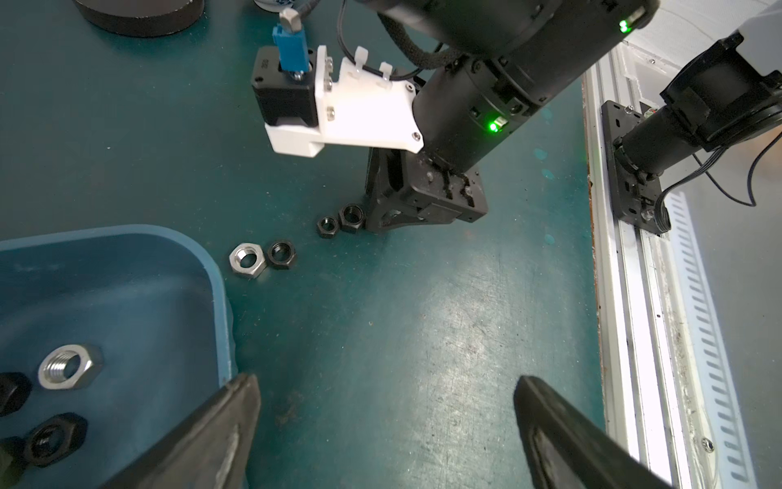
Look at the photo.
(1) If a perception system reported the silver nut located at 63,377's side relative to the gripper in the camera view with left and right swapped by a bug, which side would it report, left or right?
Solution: right
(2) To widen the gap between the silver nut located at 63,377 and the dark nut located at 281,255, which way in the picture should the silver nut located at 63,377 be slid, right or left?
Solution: left
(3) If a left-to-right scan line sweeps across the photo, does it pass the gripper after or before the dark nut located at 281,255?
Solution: after
